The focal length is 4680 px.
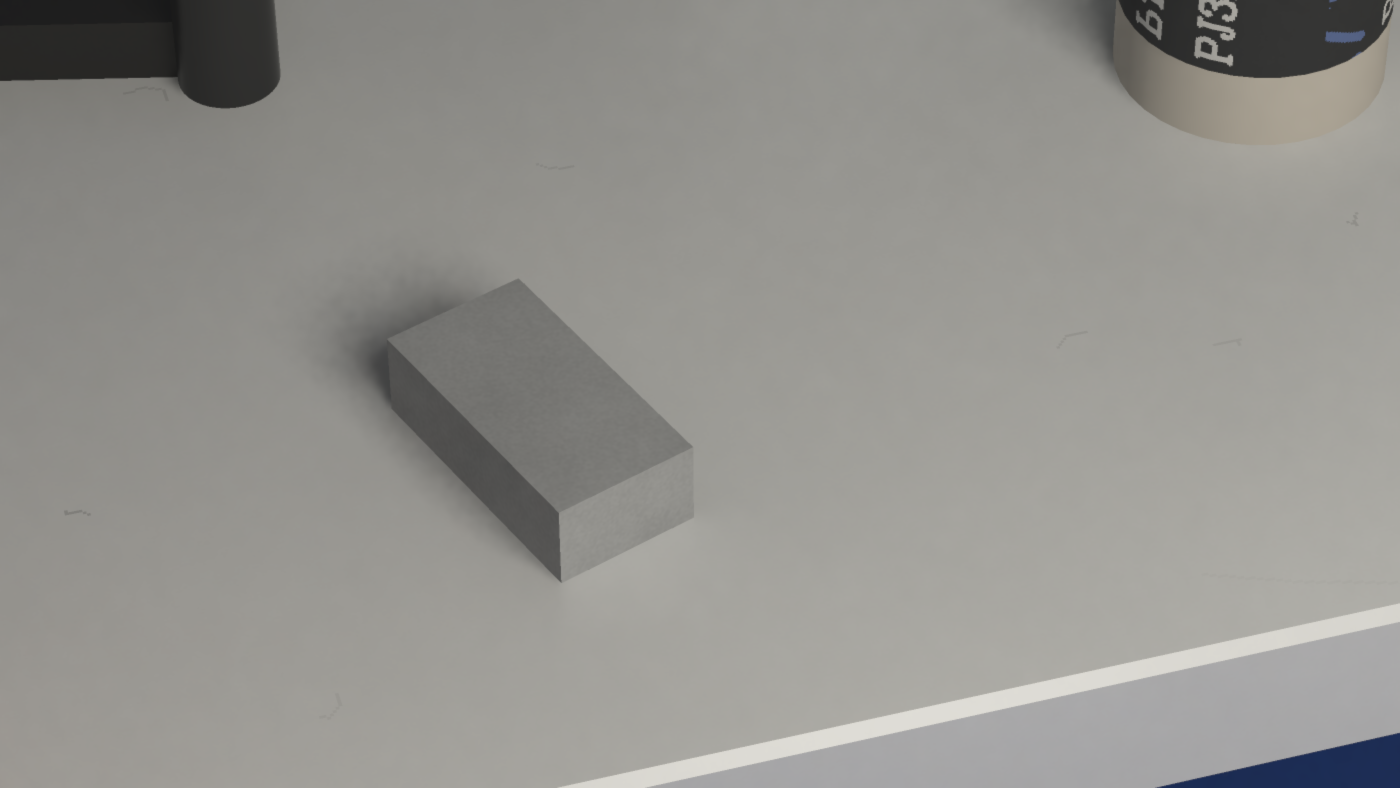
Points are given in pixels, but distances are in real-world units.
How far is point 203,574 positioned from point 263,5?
122 millimetres

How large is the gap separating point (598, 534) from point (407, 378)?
4.5cm

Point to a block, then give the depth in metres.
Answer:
(541, 429), 0.737 metres

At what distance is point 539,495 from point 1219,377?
0.391 feet

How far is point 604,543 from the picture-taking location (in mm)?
735

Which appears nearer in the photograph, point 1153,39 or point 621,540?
point 621,540

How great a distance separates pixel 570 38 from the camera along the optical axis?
835mm

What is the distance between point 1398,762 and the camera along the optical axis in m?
1.84

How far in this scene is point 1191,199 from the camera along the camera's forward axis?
801mm

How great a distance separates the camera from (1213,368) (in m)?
0.77

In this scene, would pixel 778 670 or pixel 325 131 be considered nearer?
pixel 778 670

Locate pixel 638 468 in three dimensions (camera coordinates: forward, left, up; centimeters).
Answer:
(73.1, 1.0, -1.2)

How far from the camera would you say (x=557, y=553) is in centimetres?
73.0

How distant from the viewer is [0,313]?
2.564ft

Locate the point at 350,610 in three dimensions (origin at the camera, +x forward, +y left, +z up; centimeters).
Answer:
(73.0, 5.5, -3.4)

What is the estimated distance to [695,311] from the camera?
0.78 meters

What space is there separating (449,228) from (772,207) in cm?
5.5

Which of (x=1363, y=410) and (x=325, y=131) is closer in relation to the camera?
(x=1363, y=410)
